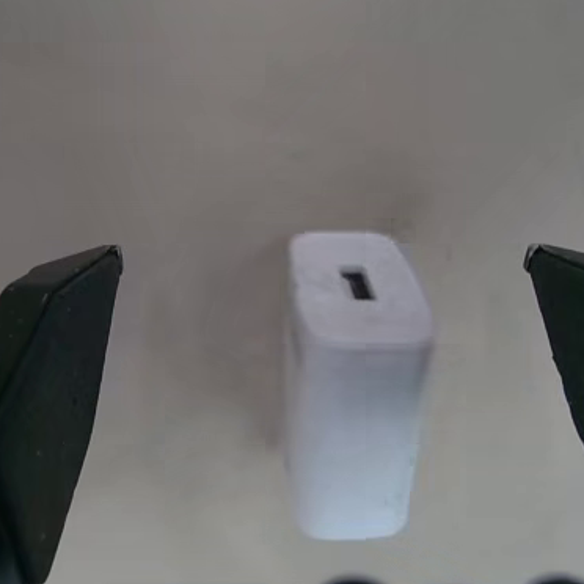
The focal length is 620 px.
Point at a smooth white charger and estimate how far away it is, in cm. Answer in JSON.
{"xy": [354, 385], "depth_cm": 9.5}
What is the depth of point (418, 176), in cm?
12.0
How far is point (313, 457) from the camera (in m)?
0.104
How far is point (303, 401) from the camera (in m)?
0.100
